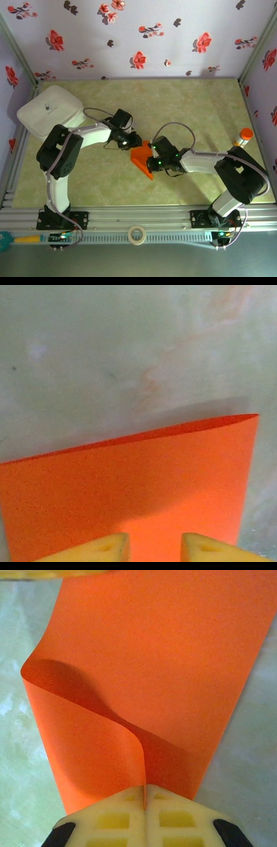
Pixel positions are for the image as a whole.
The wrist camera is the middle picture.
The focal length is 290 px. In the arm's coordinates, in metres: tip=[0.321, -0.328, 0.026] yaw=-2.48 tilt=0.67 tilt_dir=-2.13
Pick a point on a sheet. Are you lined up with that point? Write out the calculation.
Sheet: pixel (137, 483)
Where the gripper would land if it went straight down: (138, 515)
Offset right in the image ≈ 0.000 m
Offset up in the image ≈ 0.013 m
Image right, in the arm's axes = (cos(yaw), sin(yaw)) = (cos(-2.48), sin(-2.48)) = (-0.789, -0.614)
Image up, in the arm's axes = (-sin(yaw), cos(yaw)) = (0.614, -0.789)
Move = offset right · image right + offset up · image up = 0.000 · (-0.789, -0.614) + 0.013 · (0.614, -0.789) = (0.008, -0.010) m
Goal = tip + move = (0.321, -0.328) + (0.008, -0.010) = (0.329, -0.338) m
Distance to move = √(0.008² + (-0.010)²) = 0.013 m
Lined up (within 0.02 m)? 0.013 < 0.02, so yes
